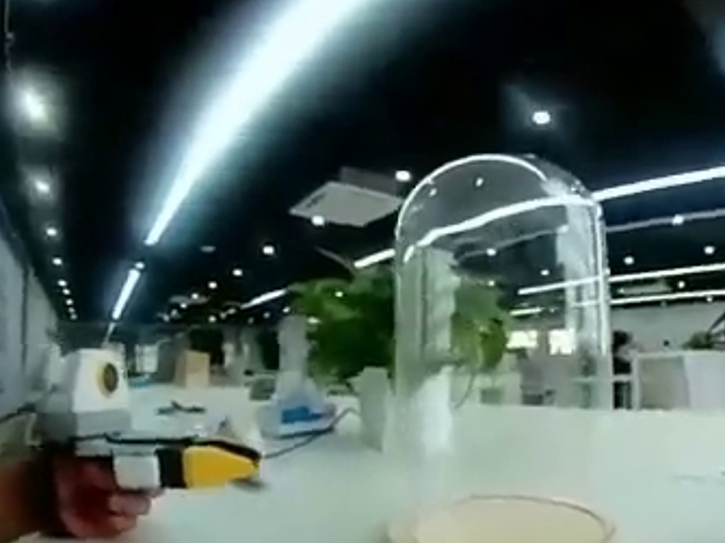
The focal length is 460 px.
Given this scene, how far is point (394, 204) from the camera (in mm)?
4373

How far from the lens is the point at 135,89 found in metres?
2.849

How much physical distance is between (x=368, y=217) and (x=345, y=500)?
4.341 m

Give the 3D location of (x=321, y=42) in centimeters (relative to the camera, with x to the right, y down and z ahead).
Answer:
(-31.2, -144.0, 261.5)

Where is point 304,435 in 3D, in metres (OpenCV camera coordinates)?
(-0.118, 0.307, 0.829)

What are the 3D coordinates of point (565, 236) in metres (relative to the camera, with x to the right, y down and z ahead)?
(0.123, -0.024, 0.262)

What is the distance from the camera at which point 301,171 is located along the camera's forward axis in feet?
13.393

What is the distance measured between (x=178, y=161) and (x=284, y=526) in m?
3.951

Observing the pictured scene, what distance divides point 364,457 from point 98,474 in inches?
16.58

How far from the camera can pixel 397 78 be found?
2.921 meters

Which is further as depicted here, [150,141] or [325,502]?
[150,141]

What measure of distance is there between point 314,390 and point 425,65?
252.7 cm

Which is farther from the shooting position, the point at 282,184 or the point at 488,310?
the point at 282,184

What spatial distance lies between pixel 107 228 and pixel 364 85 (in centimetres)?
348.7

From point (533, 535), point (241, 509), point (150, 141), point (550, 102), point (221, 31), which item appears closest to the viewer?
point (533, 535)

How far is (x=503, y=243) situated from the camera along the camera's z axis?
0.274 metres

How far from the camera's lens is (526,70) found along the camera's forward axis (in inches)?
105.13

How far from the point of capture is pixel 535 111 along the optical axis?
3040mm

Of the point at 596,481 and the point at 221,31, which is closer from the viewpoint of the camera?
the point at 596,481

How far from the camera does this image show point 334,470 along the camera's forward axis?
0.537 meters

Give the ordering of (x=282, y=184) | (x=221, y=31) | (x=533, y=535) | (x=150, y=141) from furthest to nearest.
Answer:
(x=282, y=184) → (x=150, y=141) → (x=221, y=31) → (x=533, y=535)

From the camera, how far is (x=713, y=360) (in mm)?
1153

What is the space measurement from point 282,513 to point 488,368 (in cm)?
23.7
